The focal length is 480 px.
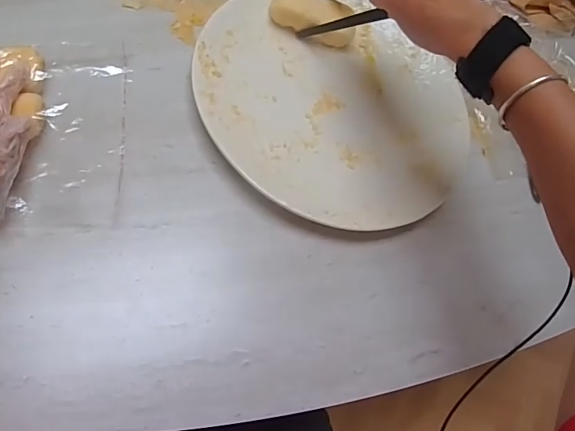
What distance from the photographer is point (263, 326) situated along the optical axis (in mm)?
392

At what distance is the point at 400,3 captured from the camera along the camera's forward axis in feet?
1.18

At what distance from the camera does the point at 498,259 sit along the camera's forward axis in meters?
0.50

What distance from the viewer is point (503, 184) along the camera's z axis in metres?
0.53

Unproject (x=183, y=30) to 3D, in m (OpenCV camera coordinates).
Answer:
(-0.108, -0.203, 0.488)

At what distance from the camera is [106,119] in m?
0.42

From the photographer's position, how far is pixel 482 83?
0.30 meters

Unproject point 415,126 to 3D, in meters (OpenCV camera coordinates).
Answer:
(0.146, -0.096, 0.516)

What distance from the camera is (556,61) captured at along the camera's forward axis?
1.886ft

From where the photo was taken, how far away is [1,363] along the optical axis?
0.33m

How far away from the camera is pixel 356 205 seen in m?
0.44

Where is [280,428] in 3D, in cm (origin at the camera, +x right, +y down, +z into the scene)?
(0.2, 27.7, 58.8)
